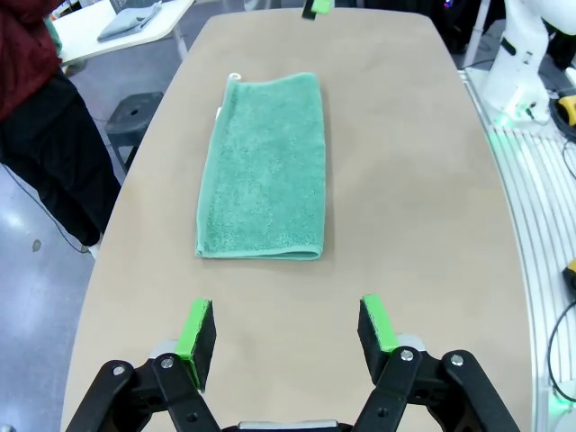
### Looking at this photo, what's the depth of the green towel at pixel [263, 191]?
[1] 704 millimetres
[2] 440 millimetres
[2] 440 millimetres

### I need the width of the green towel at pixel [263, 191].
[1] 173 millimetres
[2] 379 millimetres
[1] 173 millimetres

